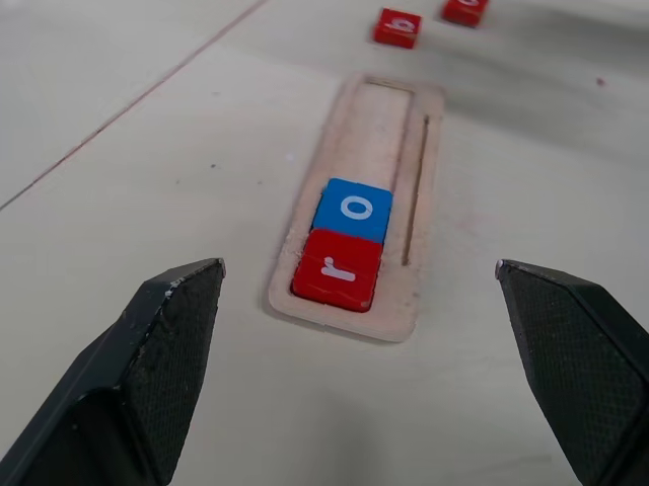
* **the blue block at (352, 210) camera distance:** 17.0 cm
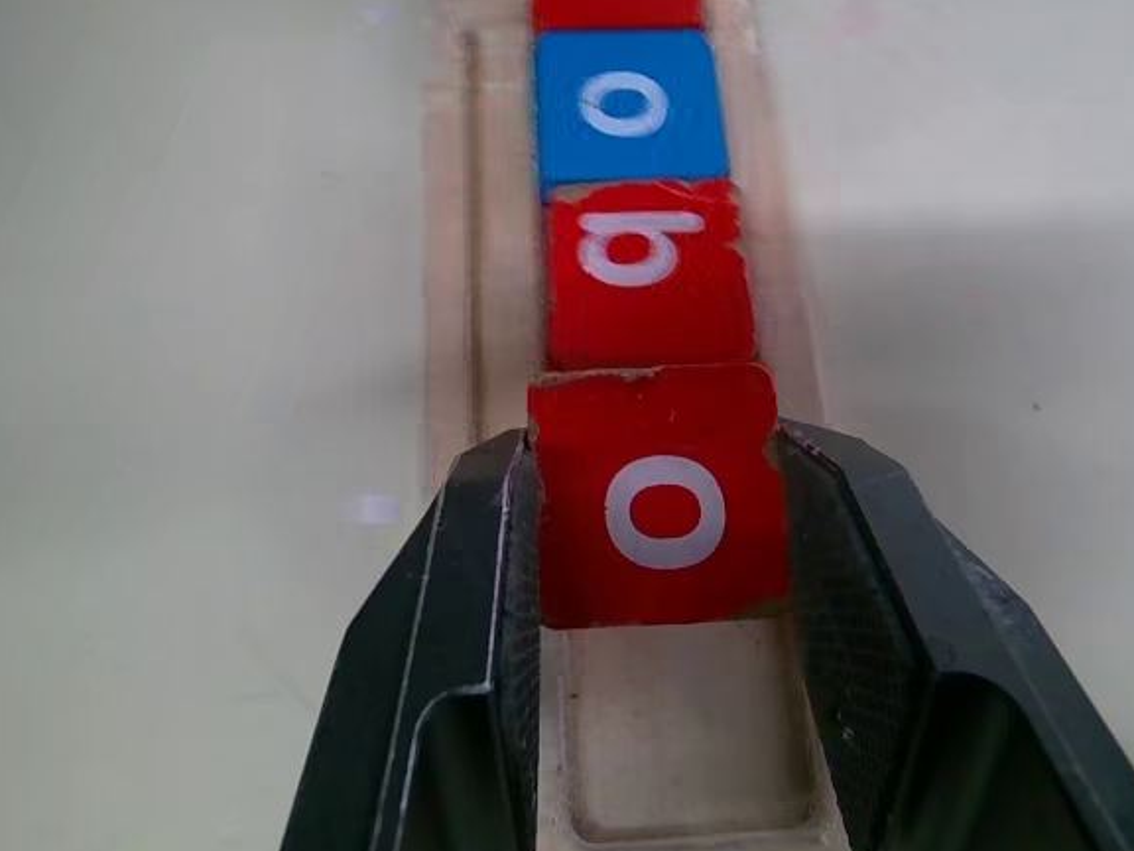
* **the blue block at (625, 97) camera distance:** 12.8 cm
